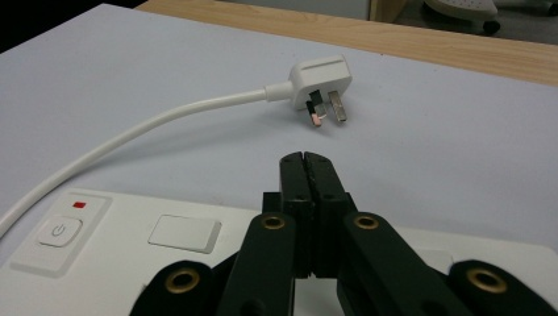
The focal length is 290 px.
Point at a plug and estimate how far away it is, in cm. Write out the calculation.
Location: (320, 78)
Opposite edges: (304, 61), (316, 125)
Span in pixels = sqrt((316 - 304)^2 + (125 - 61)^2) = 65 px
Physical span ≈ 3.8 cm
Depth = focal length * physical span / span in pixels = 290 * 3.8 / 65 = 17.0 cm
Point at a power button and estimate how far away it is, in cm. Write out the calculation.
Location: (58, 231)
Opposite edges: (56, 247), (62, 216)
Span in pixels = sqrt((62 - 56)^2 + (247 - 216)^2) = 32 px
Physical span ≈ 1.5 cm
Depth = focal length * physical span / span in pixels = 290 * 1.5 / 32 = 13.6 cm
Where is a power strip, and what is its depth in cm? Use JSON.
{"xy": [109, 236], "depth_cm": 12.3}
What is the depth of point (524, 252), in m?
0.097
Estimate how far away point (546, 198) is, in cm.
13.4
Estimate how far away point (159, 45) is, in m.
0.296
